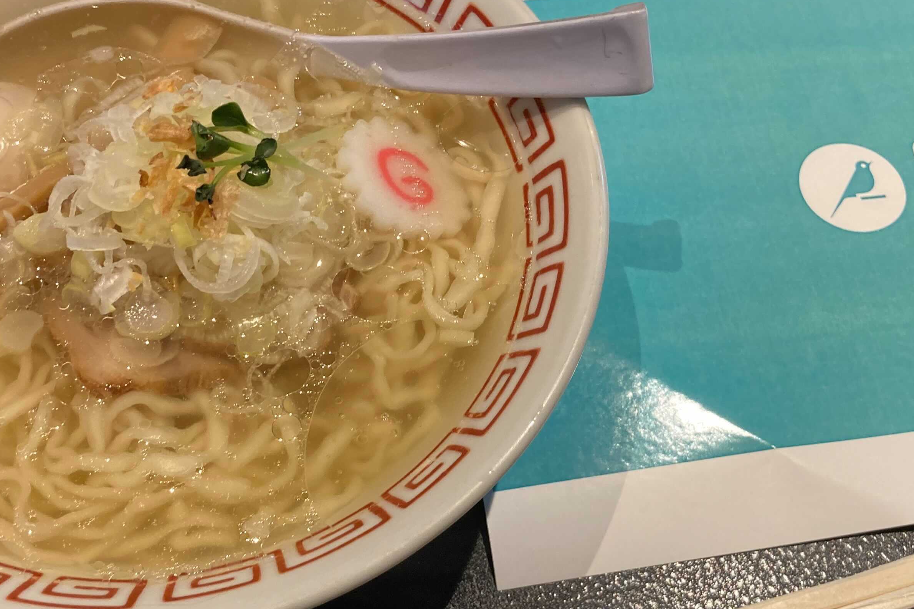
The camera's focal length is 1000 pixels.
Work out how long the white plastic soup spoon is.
approximately 16.1 centimeters

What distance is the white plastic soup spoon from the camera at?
approximately 26.2 centimeters

